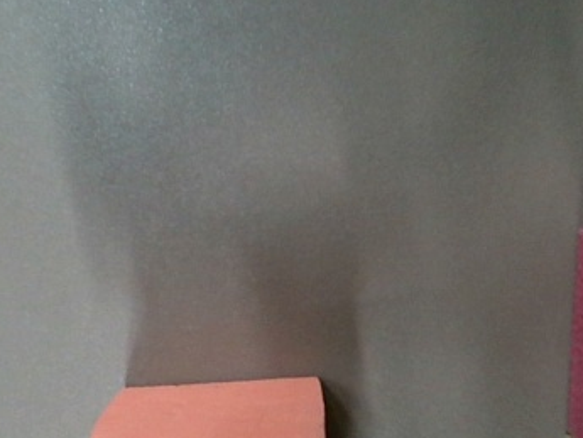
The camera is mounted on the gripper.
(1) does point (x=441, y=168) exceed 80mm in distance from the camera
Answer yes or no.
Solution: yes
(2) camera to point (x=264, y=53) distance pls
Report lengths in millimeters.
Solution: 183mm
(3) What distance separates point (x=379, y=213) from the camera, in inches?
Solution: 7.4in
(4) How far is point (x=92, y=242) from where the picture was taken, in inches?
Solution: 7.4in
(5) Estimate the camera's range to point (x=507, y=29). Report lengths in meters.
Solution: 0.182m
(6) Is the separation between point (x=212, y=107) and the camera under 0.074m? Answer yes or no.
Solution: no
